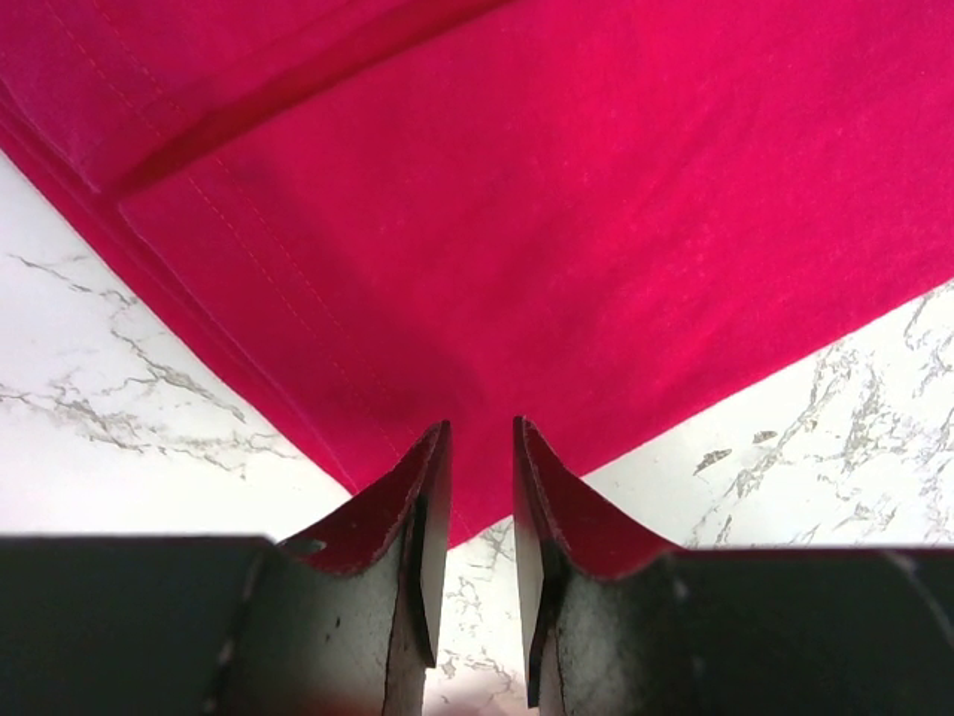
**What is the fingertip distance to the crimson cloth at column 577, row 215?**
0.060 meters

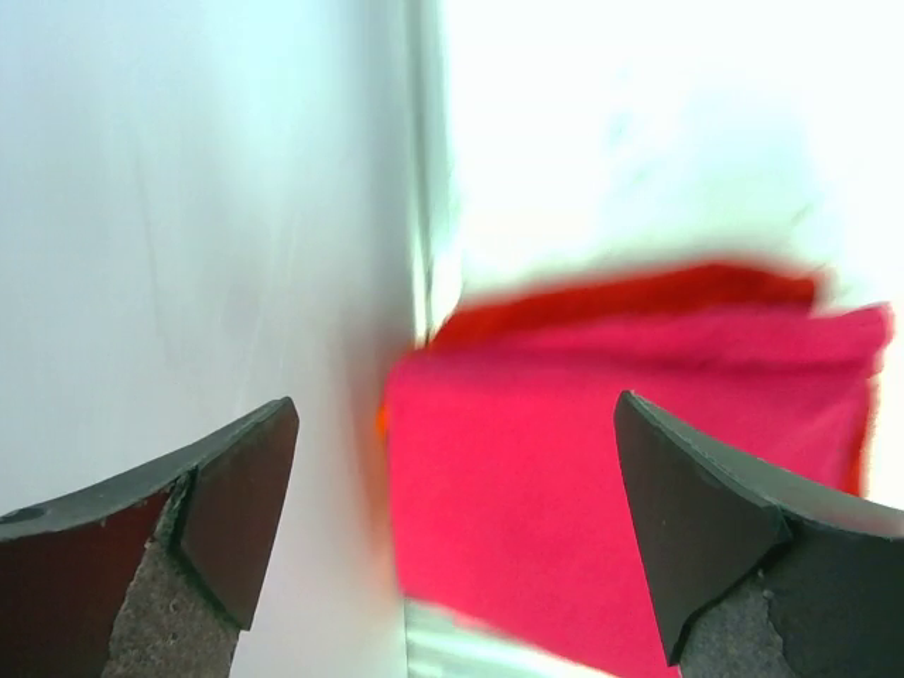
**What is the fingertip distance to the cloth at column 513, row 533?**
0.206 meters

